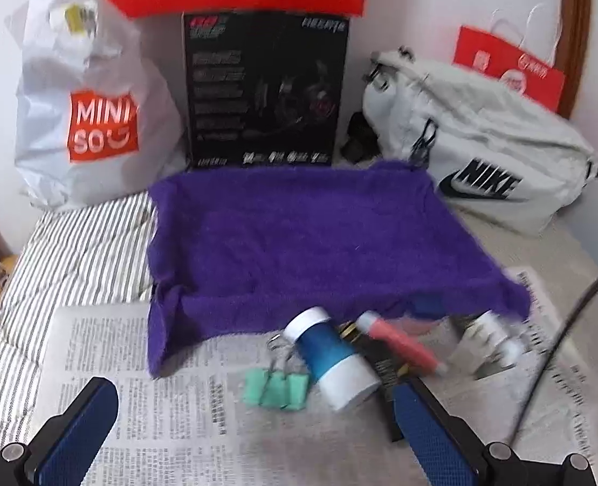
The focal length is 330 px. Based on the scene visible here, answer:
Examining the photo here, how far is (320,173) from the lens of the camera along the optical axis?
41.2 cm

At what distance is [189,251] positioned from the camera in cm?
31.6

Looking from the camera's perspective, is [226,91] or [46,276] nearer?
[46,276]

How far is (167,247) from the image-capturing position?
28.3cm

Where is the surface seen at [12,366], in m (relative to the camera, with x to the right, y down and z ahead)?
(-0.250, 0.101, 0.193)

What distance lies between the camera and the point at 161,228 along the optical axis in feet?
0.98

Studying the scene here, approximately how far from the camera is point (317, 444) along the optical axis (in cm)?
19.3

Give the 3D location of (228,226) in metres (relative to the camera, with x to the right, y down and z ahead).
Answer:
(-0.077, -0.019, 0.356)

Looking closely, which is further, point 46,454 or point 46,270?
point 46,270

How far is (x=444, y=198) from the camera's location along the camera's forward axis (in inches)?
17.62

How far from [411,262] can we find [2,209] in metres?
0.73

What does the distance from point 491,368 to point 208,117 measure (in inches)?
17.14

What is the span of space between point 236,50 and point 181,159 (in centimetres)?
17.3

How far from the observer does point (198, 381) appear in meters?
0.22

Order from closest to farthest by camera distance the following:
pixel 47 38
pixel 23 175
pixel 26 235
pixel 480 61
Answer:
pixel 47 38 → pixel 23 175 → pixel 480 61 → pixel 26 235

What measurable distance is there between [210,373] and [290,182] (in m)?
0.26

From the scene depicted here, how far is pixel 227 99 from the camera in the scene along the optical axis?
0.40 meters

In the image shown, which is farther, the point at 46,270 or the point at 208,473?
the point at 46,270

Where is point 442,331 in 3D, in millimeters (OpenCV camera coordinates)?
(136, 78, 281)

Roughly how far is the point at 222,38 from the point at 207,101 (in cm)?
9.0

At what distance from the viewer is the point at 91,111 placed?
0.961 feet

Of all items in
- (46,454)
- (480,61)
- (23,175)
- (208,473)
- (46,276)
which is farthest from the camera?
(480,61)

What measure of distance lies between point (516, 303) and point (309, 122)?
1.141ft
